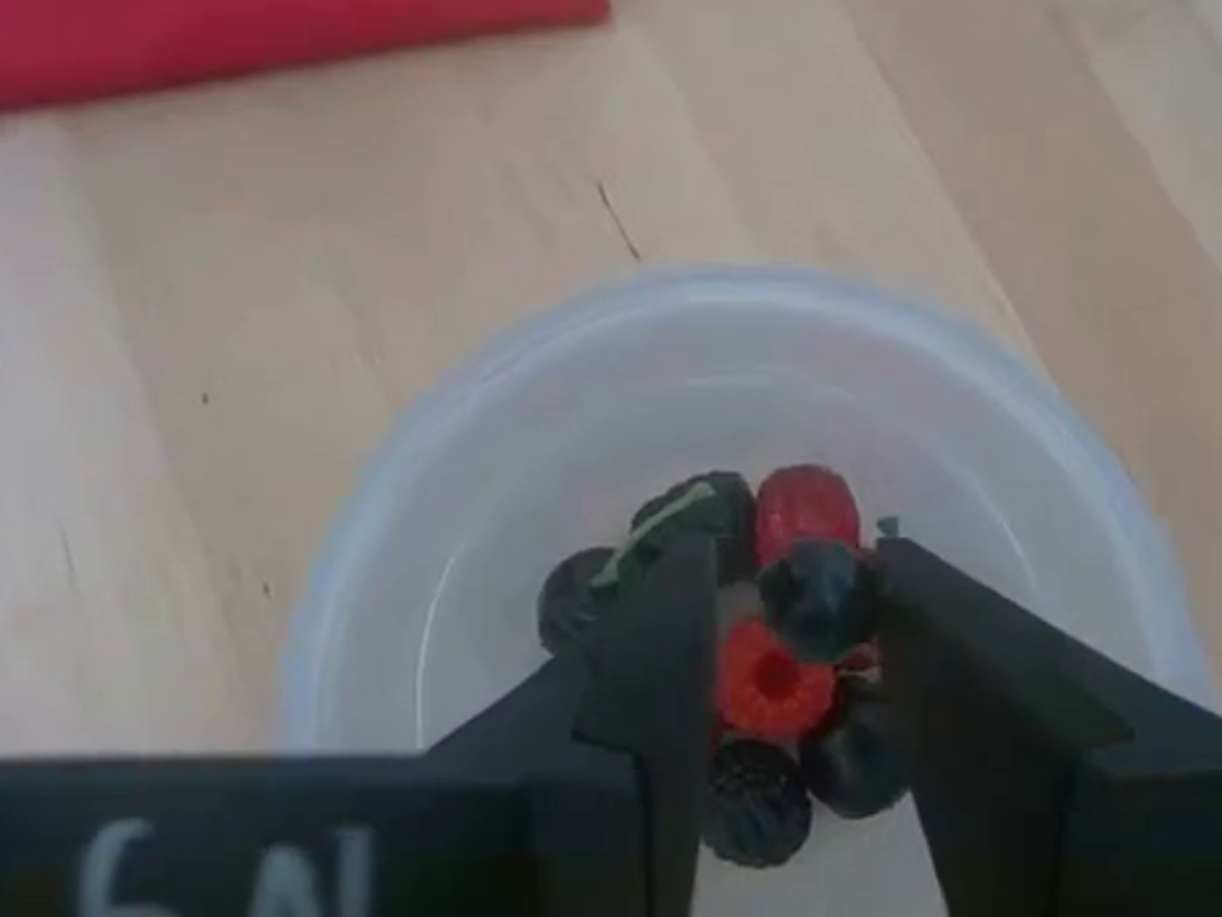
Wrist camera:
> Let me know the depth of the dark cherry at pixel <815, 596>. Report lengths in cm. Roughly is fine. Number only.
9
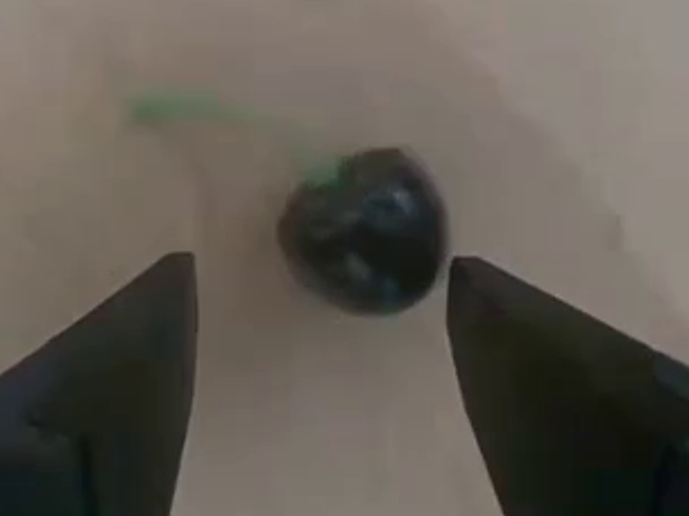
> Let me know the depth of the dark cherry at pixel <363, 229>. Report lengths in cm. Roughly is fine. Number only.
12
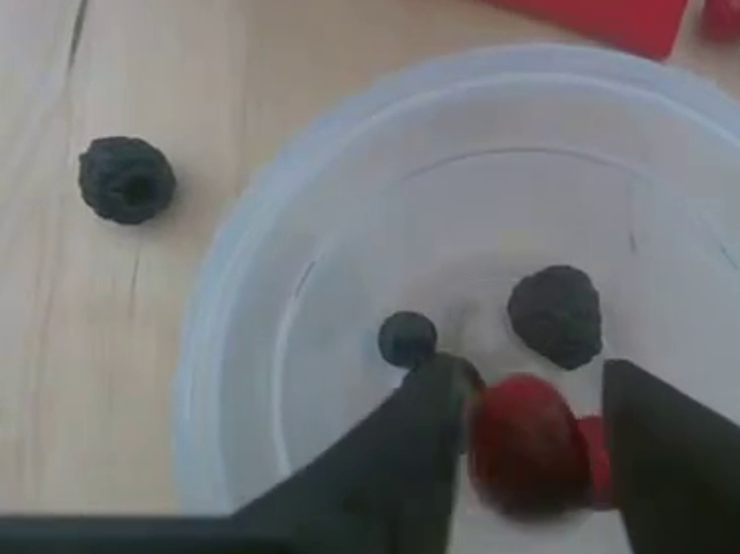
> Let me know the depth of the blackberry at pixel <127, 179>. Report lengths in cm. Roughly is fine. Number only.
17
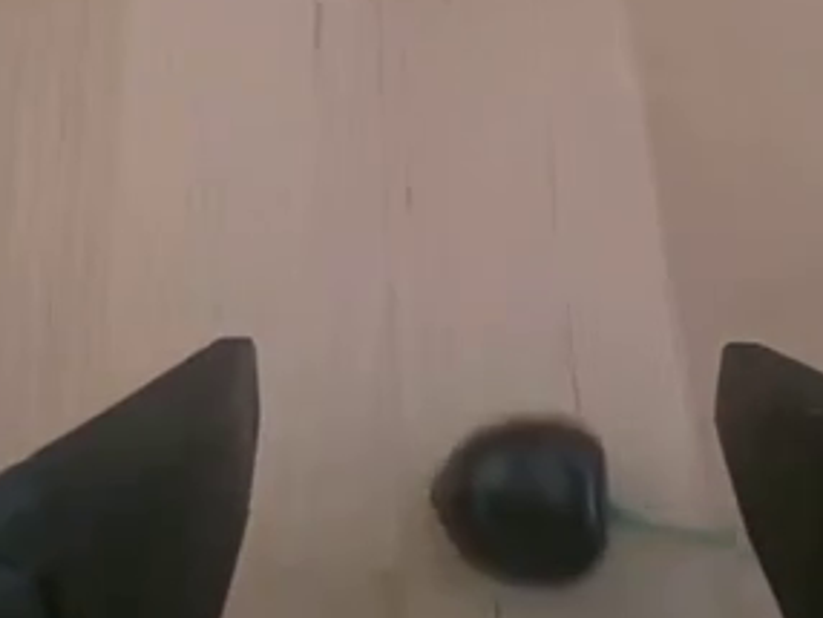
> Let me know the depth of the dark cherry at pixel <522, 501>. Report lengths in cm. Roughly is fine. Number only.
14
